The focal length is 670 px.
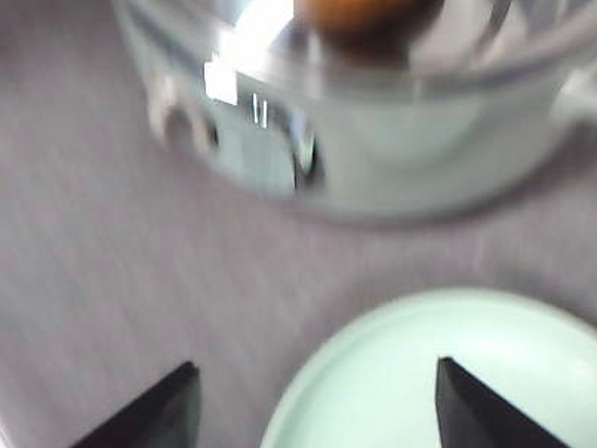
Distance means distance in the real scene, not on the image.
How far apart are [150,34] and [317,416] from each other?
0.600 ft

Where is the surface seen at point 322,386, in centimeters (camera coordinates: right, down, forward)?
(1.1, 7.5, 31.1)

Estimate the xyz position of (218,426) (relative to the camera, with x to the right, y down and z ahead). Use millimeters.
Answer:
(-39, 98, 328)

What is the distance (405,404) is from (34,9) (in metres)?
0.314

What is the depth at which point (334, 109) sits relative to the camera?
0.241 meters

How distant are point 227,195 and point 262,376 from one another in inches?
3.90

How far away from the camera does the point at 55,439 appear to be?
0.329 meters

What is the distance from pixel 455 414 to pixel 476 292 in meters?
0.217

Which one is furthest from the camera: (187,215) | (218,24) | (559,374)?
(187,215)

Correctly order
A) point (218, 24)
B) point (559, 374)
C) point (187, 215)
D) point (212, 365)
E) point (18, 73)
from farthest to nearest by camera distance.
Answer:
1. point (18, 73)
2. point (187, 215)
3. point (212, 365)
4. point (559, 374)
5. point (218, 24)

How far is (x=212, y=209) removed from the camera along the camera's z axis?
0.364m

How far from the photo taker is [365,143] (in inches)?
10.15

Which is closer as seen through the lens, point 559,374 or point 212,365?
point 559,374

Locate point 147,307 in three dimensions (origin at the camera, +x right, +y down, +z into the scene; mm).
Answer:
(-78, 43, 349)

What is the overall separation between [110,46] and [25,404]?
0.673 ft

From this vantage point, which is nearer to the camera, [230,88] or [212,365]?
[230,88]

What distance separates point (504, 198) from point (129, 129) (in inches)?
8.31

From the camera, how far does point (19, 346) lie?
0.345m

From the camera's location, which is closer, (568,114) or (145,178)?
(568,114)

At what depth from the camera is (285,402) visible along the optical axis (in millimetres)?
303

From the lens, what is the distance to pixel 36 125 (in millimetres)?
386

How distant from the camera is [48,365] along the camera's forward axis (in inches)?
13.45

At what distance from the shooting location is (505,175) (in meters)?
0.312
